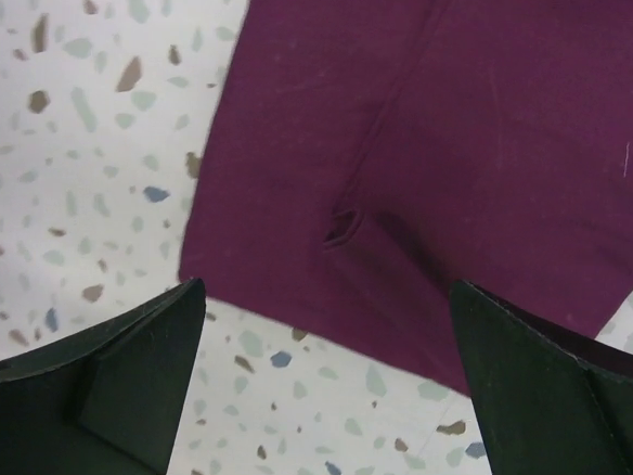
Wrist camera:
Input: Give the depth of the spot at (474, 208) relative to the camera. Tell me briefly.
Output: 21 centimetres, roughly.
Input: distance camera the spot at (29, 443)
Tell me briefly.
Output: Around 6 centimetres.
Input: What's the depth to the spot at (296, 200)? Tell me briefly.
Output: Roughly 24 centimetres.
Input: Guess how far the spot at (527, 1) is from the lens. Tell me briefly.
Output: Roughly 18 centimetres from the viewpoint.
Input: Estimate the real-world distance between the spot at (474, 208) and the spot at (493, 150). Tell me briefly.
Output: Straight line: 3 centimetres.
